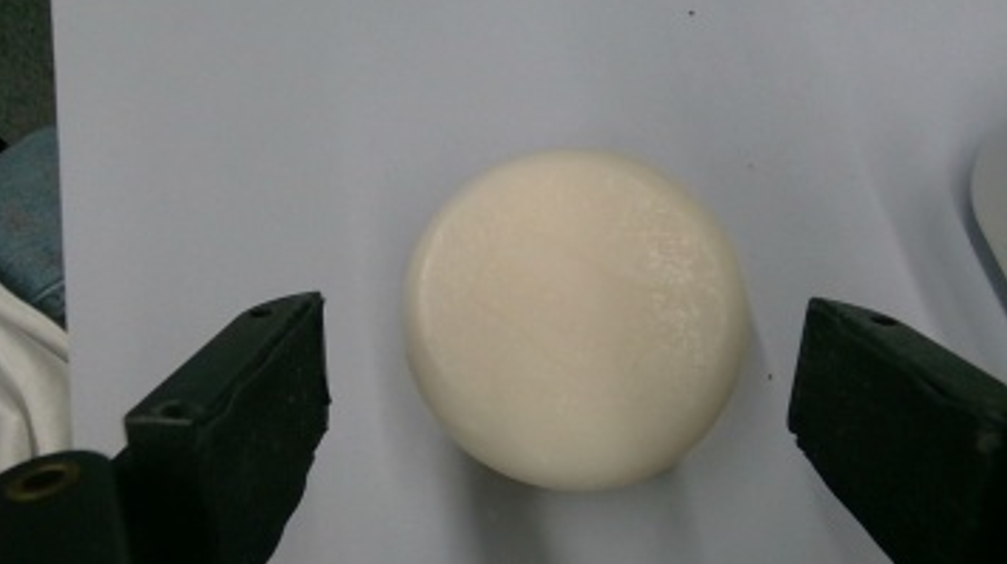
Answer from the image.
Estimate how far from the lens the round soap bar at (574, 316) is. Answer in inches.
4 in
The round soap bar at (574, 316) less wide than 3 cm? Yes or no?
No
